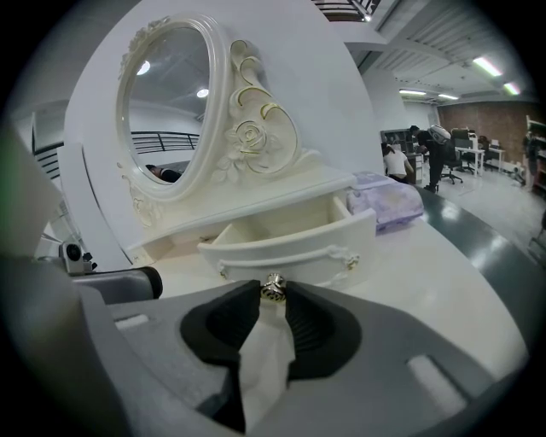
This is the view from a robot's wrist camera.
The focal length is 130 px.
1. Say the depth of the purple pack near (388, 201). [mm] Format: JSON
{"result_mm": 135}
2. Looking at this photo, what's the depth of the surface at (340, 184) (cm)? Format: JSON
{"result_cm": 12.7}
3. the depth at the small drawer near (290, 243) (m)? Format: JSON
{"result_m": 0.103}
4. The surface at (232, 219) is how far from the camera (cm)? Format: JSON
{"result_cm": 17.0}
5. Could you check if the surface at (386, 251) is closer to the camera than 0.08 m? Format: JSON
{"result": false}
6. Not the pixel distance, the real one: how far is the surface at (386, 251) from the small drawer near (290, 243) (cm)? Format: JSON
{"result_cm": 13.7}
